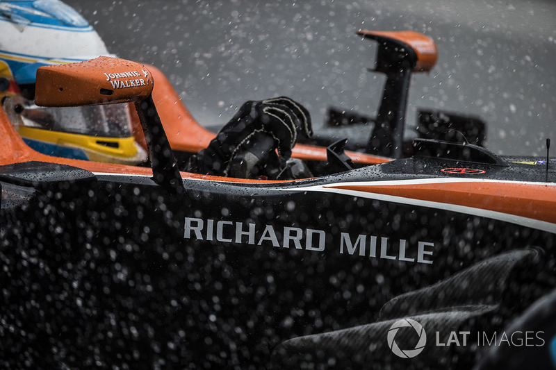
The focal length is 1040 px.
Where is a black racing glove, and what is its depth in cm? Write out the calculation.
Pixel: (255, 139)
Endpoints: (188, 170), (306, 110)
Apparent size = sqrt((306 - 188)^2 + (170 - 110)^2) = 132 px
Physical size: about 21.0 cm
Depth = focal length * physical size / apparent size = 1040 * 21.0 / 132 = 165.5 cm
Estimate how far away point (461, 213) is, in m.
1.279
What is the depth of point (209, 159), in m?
1.651
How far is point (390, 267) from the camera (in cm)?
130.2
